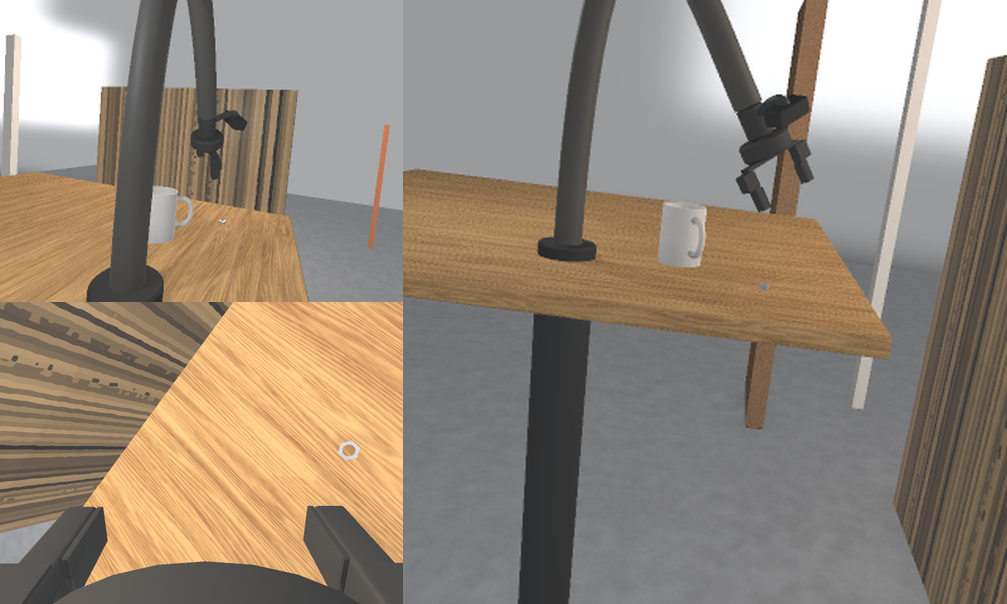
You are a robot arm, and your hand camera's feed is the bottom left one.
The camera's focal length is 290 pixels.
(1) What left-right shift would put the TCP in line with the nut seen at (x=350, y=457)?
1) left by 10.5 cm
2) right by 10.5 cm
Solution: 2)
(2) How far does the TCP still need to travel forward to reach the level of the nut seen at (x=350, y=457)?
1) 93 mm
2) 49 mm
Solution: 1)
